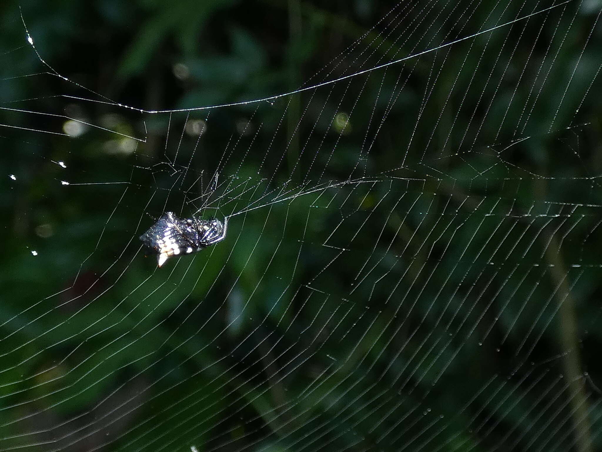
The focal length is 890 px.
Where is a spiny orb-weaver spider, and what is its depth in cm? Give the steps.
Pixel: (182, 235)
Edges: (142, 242), (226, 228)
Size in pixels = sqrt((226 - 142)^2 + (242 - 228)^2) = 85 px
True size: about 1.1 cm
Distance from the camera = focal length * true size / size in pixels = 890 * 1.1 / 85 = 11.5 cm
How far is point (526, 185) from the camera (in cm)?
14.7
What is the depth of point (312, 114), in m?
0.152
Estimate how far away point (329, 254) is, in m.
0.150
